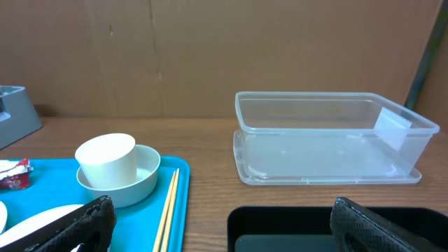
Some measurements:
The white cup at pixel 106,154 lies roughly 272 millimetres from the fingertips.
The remaining forward travel before the fingers are even with the teal tray at pixel 54,191 is 213 millimetres.
From the end effector fingertips to the small white bowl at pixel 127,195 it is 270 millimetres.
The teal tray at pixel 54,191 is positioned to the gripper's left.
